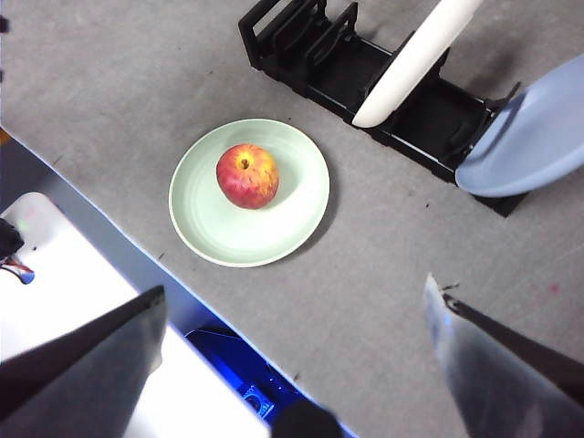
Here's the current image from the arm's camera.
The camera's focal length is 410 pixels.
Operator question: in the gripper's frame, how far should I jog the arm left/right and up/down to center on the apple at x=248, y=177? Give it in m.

0.055 m left / 0.051 m down

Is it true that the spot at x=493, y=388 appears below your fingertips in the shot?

yes

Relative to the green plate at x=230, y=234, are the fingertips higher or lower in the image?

lower

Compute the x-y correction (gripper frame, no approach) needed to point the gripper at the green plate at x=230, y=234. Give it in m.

0.083 m left / 0.130 m down

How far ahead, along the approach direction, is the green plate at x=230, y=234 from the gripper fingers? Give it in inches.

13.6 in

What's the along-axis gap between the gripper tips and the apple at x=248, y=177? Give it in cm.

32.7 cm

